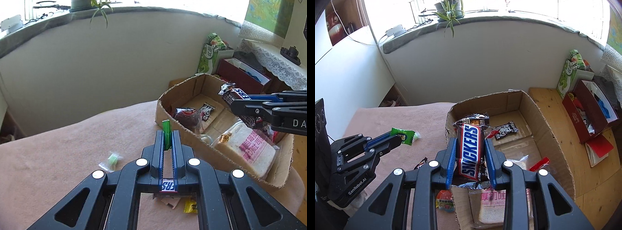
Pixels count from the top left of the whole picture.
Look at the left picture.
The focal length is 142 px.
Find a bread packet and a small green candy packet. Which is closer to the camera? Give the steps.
Bread packet: pixel (251, 150), depth ≈ 19.2 cm
Small green candy packet: pixel (165, 129), depth ≈ 12.2 cm
Comparison: 12.2 < 19.2
Closer: small green candy packet
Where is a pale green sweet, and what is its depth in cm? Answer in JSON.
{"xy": [112, 160], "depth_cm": 20.2}
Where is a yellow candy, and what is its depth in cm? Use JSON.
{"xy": [191, 207], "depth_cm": 15.0}
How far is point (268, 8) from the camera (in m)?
0.89
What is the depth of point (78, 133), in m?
0.23
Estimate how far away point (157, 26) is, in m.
0.60
